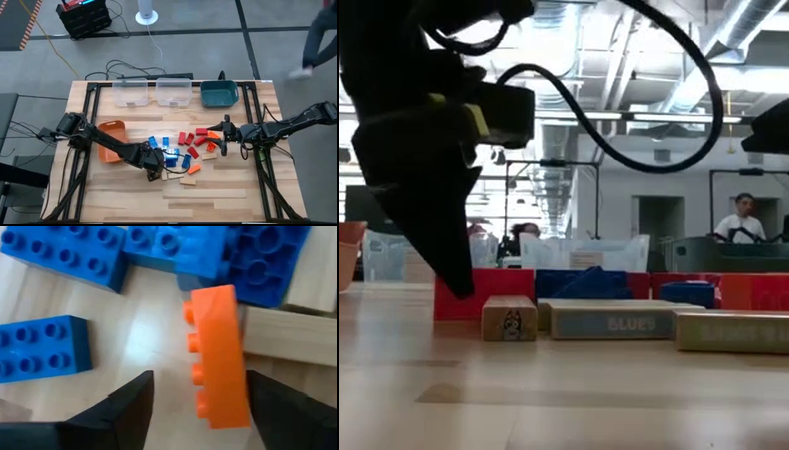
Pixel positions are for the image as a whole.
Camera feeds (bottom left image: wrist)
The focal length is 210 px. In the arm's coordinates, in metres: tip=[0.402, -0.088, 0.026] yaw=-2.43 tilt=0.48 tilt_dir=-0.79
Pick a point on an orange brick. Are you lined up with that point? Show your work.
Orange brick: at (219, 356)
Going straight down, the gripper lands at: (199, 380)
Gap right in the picture ≈ 0.008 m
Gap up in the picture ≈ 0.011 m
Picture right, in the arm's axes = (cos(yaw), sin(yaw)) = (cos(-2.43), sin(-2.43)) = (-0.757, -0.653)
Picture up, in the arm's axes = (-sin(yaw), cos(yaw)) = (0.653, -0.757)
Move = gap right × picture right + gap up × picture up = 0.008 × (-0.757, -0.653) + 0.011 × (0.653, -0.757) = (0.001, -0.014) m
New position = tip + move = (0.402, -0.088) + (0.001, -0.014) = (0.403, -0.102) m
Distance to move = √(0.001² + (-0.014)²) = 0.014 m
Lined up (within 0.02 m)? 0.014 < 0.02, so yes
